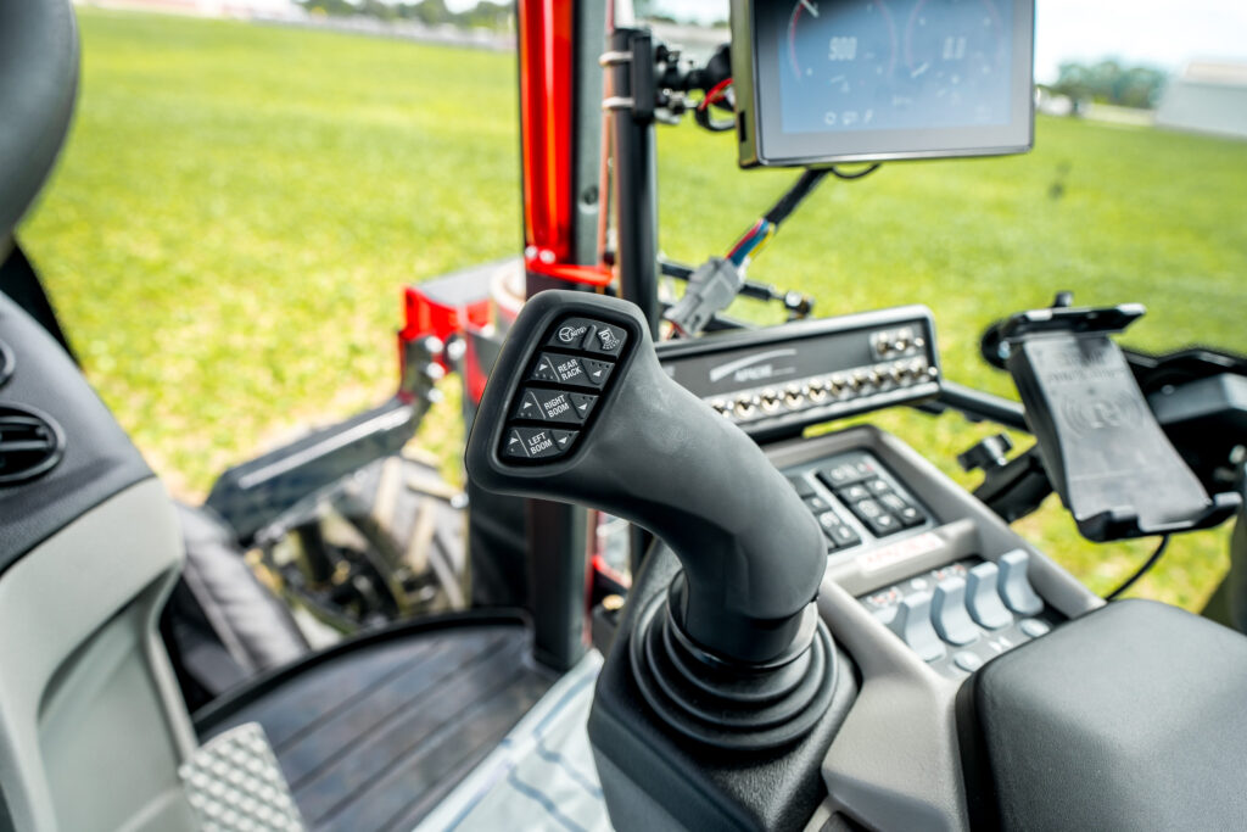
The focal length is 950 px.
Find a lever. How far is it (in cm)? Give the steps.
Location: (650, 474)
Endpoints: (512, 331), (815, 638)
Size in the image = √((815 - 512)² + (638 - 331)²) = 431 px
Real size ≈ 17.0 cm
Distance from the camera = focal length × real size / size in the image = 950 × 17.0 / 431 = 37.5 cm
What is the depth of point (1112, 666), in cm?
45.0
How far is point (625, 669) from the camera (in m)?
0.487
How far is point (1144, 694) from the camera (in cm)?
43.1
